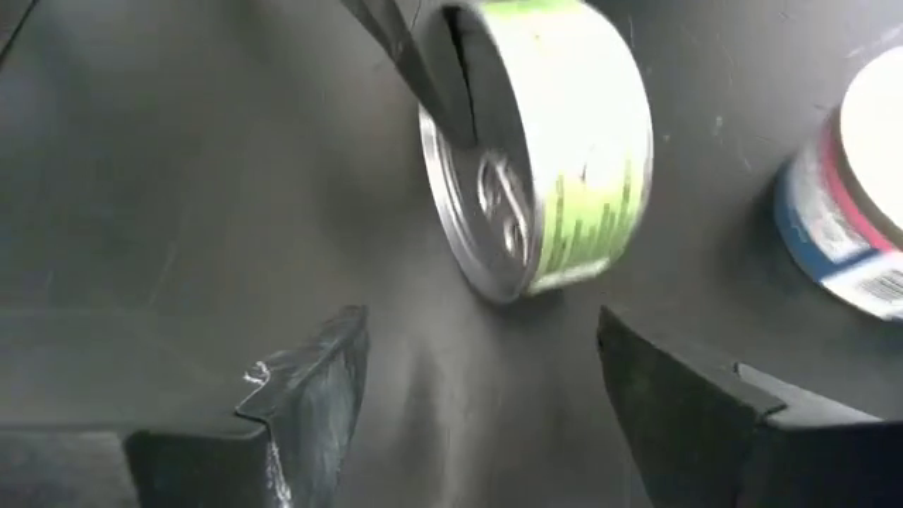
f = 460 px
### Quick one: gripper-relative move to the can at (543,141), all three components, in cm? Digits only. Count left and down and forward as positive.
[-1.0, -4.3, 0.6]

